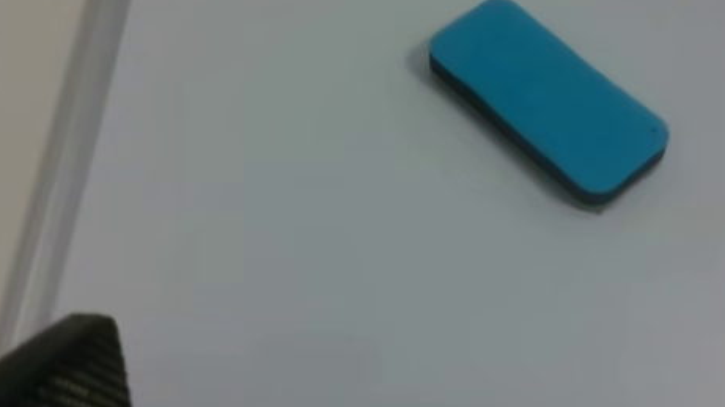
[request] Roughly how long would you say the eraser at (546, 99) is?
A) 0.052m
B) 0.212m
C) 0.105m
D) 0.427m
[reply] C
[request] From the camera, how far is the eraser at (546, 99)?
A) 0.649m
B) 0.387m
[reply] B
